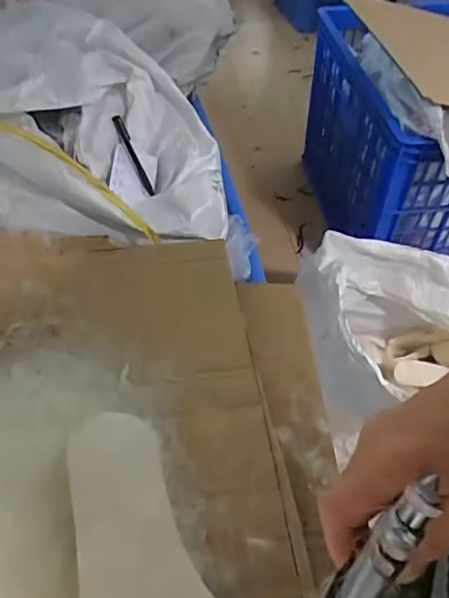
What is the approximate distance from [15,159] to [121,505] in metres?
0.452

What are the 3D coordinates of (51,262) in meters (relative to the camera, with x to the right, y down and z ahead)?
(-0.183, -0.038, 0.569)

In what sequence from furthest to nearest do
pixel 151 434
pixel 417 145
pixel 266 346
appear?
pixel 417 145 → pixel 266 346 → pixel 151 434

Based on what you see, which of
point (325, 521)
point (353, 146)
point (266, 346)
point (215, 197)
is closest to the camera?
point (325, 521)

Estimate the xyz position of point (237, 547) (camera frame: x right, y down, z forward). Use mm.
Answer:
(9, 178, 383)

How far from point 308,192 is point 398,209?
1.779 ft

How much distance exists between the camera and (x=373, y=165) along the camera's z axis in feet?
4.369

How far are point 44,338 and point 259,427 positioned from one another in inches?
8.50

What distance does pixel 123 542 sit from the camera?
370mm

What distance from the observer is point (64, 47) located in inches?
32.01

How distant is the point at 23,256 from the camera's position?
1.847 feet

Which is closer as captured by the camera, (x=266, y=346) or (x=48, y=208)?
(x=266, y=346)

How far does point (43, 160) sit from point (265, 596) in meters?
0.531

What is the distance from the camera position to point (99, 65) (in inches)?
31.52

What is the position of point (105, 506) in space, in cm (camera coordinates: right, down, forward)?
(-8.5, 14.9, 38.4)

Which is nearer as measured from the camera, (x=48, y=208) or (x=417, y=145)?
(x=48, y=208)

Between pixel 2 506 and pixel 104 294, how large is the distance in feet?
0.739

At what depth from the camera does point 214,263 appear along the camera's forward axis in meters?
0.580

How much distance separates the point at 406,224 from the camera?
4.498ft

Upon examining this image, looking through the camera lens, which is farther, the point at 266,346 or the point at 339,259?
the point at 339,259

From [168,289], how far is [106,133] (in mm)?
344

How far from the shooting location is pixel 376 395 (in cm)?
95.7

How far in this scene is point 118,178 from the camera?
0.775 metres
